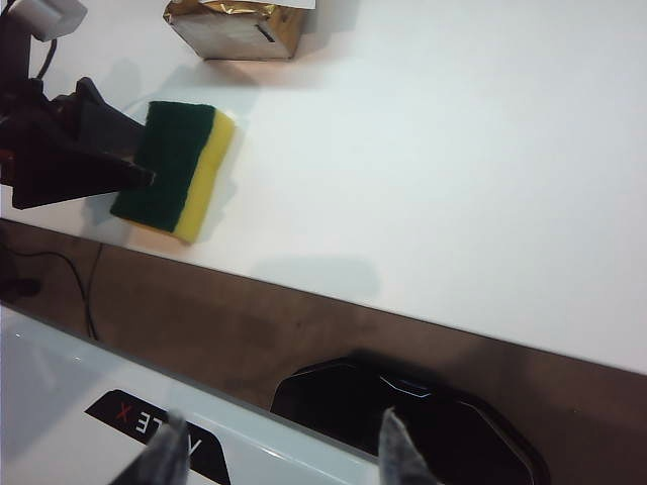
- the sponge at pixel (187, 136) side-to-side offset from the jaws (cm; use signs: + is right): -10.8
- in-plane offset from the gripper axis to the brown cardboard box at pixel (255, 30) (cm; use signs: + is right and up): -5.2, 3.6
- the brown cardboard box at pixel (255, 30) distance along gripper axis (cm): 31.0
